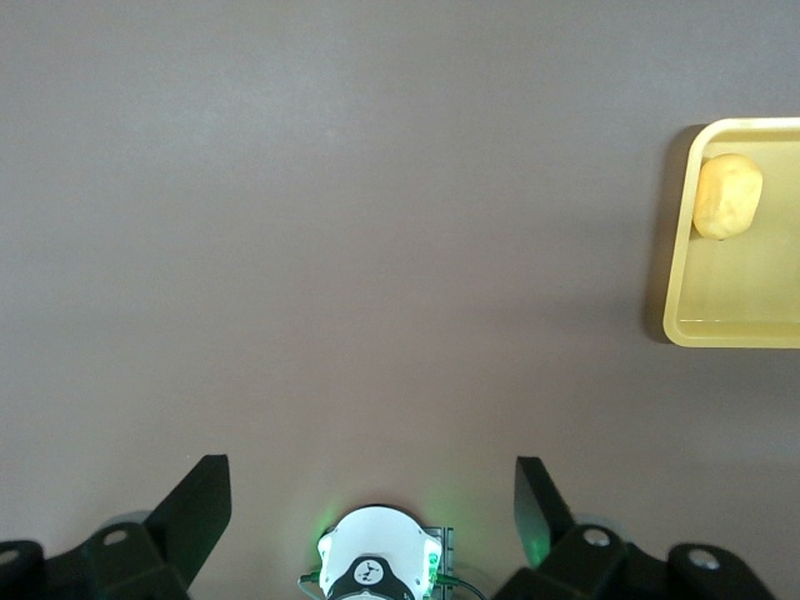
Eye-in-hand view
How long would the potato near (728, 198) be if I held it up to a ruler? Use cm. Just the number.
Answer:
9.1
